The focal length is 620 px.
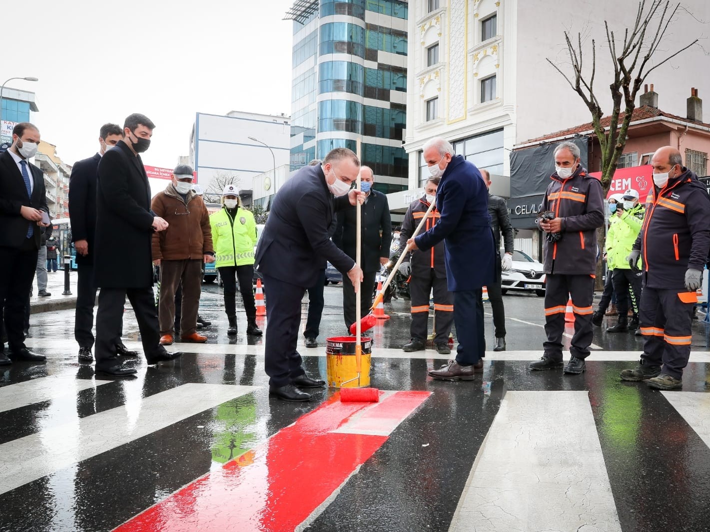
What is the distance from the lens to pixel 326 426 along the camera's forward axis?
368cm

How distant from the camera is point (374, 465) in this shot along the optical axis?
118 inches

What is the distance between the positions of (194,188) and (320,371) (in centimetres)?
378

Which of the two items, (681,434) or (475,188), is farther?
(475,188)

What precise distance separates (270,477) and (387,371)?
2881mm

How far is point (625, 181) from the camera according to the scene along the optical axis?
920 inches

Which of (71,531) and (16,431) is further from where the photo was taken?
(16,431)

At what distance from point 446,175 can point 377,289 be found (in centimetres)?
1010

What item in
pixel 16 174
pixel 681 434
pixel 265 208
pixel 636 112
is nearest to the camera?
pixel 681 434

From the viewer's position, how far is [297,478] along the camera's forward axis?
2813 millimetres

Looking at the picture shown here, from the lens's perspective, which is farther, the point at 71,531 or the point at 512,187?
the point at 512,187

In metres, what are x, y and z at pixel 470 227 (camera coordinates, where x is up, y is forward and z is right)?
(0.33, 5.32, 0.99)

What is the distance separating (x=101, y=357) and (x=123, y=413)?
1.44m

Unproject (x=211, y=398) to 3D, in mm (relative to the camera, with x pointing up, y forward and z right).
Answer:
(-957, 4516, -1042)

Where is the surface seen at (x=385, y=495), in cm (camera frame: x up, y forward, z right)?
(-97, 263, 13)

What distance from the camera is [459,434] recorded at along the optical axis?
3537mm

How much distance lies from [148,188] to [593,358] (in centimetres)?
479

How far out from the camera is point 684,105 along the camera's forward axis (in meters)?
34.0

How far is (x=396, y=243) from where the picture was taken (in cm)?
1588

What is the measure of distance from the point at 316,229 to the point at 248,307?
426 cm

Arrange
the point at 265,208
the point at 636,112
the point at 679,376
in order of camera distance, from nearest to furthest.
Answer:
the point at 679,376 → the point at 636,112 → the point at 265,208

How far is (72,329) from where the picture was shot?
8655 mm

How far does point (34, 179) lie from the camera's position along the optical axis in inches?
254
